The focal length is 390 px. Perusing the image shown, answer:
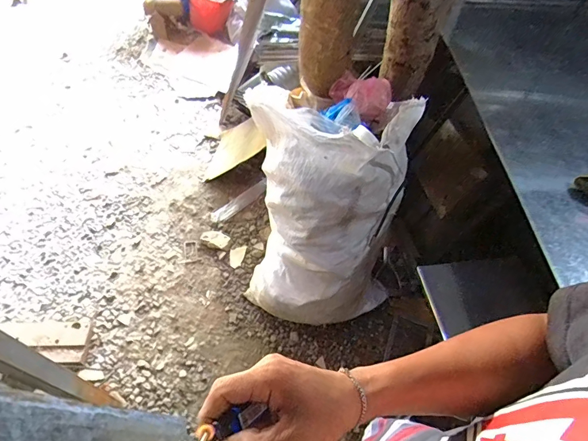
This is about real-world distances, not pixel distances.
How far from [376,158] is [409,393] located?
70.5 centimetres

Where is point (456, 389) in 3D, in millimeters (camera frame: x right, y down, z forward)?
(153, 159, 363)

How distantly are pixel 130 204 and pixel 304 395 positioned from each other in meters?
1.668

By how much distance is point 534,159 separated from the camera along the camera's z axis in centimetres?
105.0

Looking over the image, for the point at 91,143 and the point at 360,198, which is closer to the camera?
the point at 360,198

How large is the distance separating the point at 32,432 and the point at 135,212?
1.148 meters

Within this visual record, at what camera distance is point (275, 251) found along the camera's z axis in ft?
4.297

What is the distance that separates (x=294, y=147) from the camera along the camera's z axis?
991 mm

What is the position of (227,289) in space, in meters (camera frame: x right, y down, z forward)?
(-0.272, 0.281, 1.596)

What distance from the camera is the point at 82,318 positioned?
1.460 meters

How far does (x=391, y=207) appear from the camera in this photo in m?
1.197

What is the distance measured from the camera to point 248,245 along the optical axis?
5.583 feet

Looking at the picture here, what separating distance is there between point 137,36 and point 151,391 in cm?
221.0

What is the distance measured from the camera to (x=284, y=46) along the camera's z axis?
5.679 feet

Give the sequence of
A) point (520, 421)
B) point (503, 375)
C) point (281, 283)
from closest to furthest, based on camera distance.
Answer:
1. point (520, 421)
2. point (503, 375)
3. point (281, 283)

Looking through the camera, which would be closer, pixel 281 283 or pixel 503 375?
pixel 503 375

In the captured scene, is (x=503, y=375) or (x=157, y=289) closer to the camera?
(x=503, y=375)

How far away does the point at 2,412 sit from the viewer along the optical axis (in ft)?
2.205

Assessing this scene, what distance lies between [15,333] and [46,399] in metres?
0.796

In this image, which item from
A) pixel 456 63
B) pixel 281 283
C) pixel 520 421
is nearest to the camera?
pixel 520 421

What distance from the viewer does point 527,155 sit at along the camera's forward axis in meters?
1.055

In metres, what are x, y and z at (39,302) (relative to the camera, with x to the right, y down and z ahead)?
(-0.970, 0.314, 1.504)

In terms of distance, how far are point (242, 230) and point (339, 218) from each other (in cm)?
76.4
